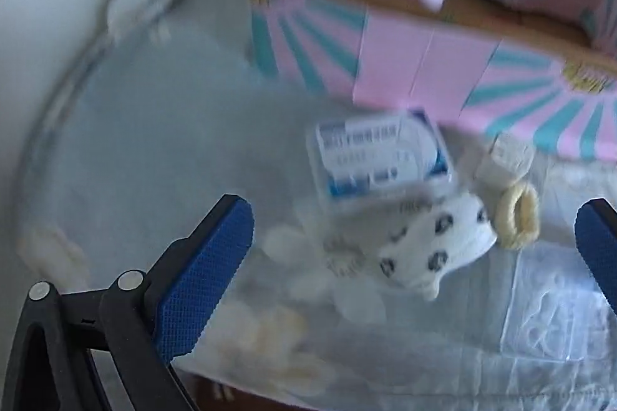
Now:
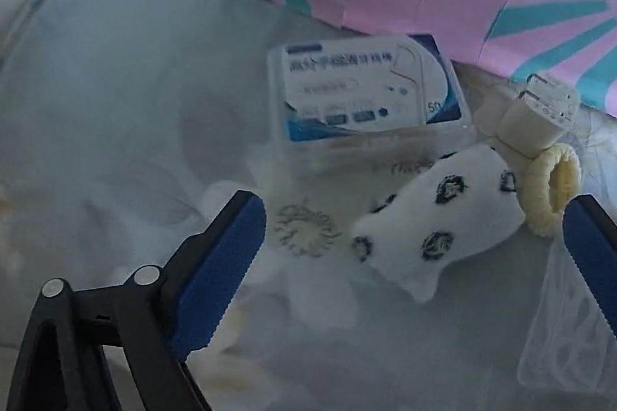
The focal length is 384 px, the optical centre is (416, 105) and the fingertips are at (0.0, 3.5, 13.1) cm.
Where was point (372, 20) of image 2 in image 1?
[376, 98]
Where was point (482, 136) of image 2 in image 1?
[464, 180]
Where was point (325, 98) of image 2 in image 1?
[352, 166]
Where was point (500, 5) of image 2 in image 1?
[472, 86]
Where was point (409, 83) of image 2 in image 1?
[410, 151]
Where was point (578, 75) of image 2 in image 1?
[534, 128]
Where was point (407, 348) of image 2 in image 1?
[422, 334]
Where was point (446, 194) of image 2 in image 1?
[441, 226]
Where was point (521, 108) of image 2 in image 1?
[490, 161]
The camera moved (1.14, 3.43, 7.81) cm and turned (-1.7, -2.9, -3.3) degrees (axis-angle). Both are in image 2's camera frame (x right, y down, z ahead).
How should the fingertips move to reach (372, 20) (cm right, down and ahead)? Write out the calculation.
In image 1: (376, 98)
Lens distortion: small
Corrected for the turn = (376, 98) rotated by (1.7, 2.9, 3.3) degrees = (396, 85)
Shift in y = 85 - 20 = 65 px
Pixels from centre = 85 - 105 = -20 px
Depth = (focal length * move down - pixels from centre * move ahead) / shift = (384 * 3.43 - (-20) * 7.81) / 65 = (1317.12 - (-156.2)) / 65 = 1473.32 / 65 = 22.7 cm
Right of the camera = (x - centre x) * depth / focal length = (372 - 416) * 22.7 / 384 = -2.6 cm
Down from the camera = (y - centre y) * depth / focal length = (20 - 105) * 22.7 / 384 = -5.0 cm
From the fingertips = (right, down, depth) - fingertips = (-2.6, -5.0, 22.7) - (0.0, 3.5, 13.1) = (-2.6, -8.5, 9.6) cm
Between the fingers? no
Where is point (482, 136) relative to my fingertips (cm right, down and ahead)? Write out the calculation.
In image 1: (464, 180)
Lens distortion: small
Corrected for the turn = (464, 180) rotated by (1.7, 2.9, 3.3) degrees = (479, 172)
Shift in y = 172 - 136 = 36 px
Pixels from centre = 172 - 105 = 67 px
Depth = (focal length * move down - pixels from centre * move ahead) / shift = (384 * 3.43 - 67 * 7.81) / 36 = (1317.12 - 523.27) / 36 = 793.85 / 36 = 22.1 cm
Right of the camera = (x - centre x) * depth / focal length = (482 - 416) * 22.1 / 384 = 3.8 cm
Down from the camera = (y - centre y) * depth / focal length = (136 - 105) * 22.1 / 384 = 1.8 cm
From the fingertips = (right, down, depth) - fingertips = (3.8, 1.8, 22.1) - (0.0, 3.5, 13.1) = (3.8, -1.7, 9.0) cm
Between the fingers? no
